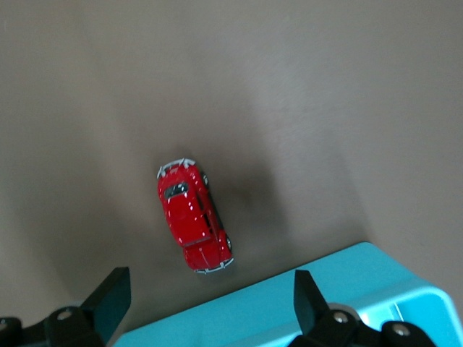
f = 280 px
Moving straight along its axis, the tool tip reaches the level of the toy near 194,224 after 89 mm.
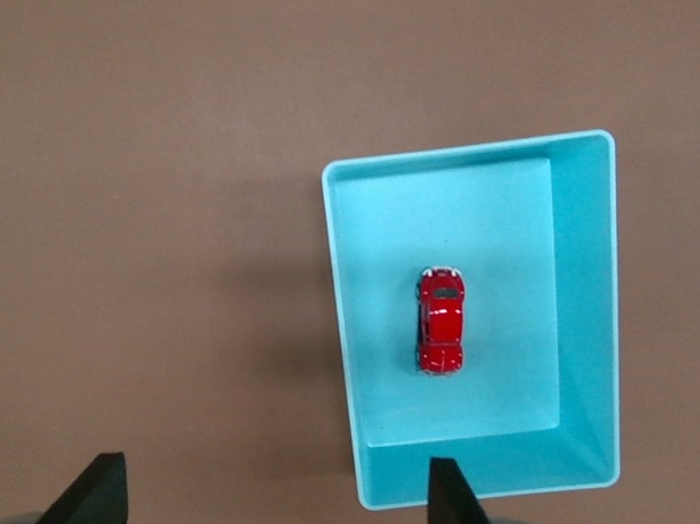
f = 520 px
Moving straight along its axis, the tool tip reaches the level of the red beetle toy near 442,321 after 349 mm.
